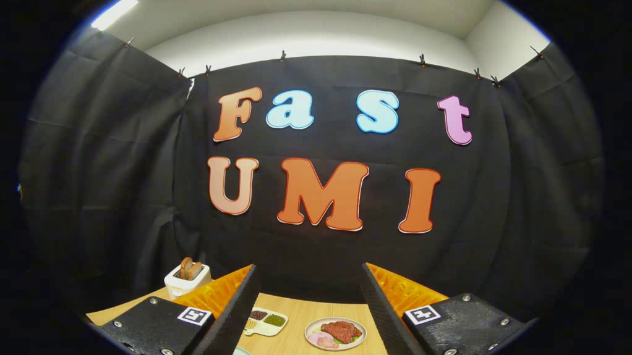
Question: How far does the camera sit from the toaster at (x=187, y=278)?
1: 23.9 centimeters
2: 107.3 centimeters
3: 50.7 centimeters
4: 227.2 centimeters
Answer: 3

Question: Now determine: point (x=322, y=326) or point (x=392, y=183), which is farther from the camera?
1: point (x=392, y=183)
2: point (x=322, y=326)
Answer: 1

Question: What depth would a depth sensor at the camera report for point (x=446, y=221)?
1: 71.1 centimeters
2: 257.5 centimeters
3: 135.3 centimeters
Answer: 1

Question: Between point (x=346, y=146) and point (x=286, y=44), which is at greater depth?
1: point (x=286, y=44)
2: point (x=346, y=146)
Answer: 1

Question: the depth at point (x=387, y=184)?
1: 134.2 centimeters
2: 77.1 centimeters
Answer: 2

